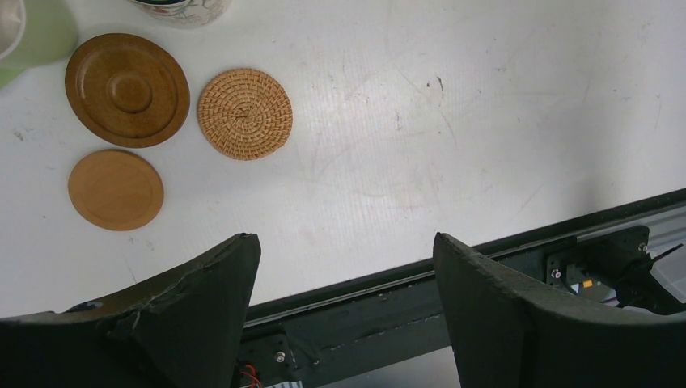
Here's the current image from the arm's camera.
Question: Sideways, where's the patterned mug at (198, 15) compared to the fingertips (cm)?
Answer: 13.3 centimetres left

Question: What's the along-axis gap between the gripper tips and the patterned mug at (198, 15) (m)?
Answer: ~0.241 metres

